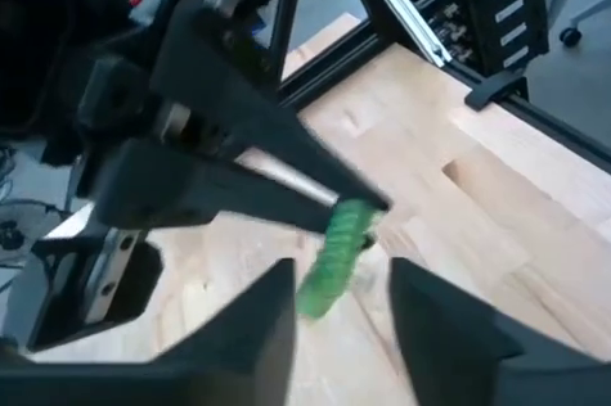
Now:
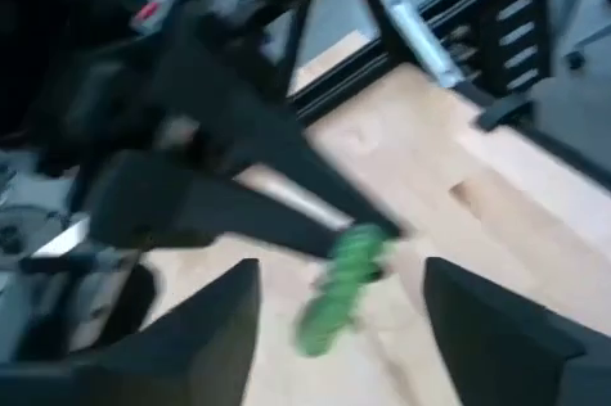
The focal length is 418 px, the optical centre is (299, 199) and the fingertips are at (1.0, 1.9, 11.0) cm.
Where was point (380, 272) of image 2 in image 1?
[368, 242]
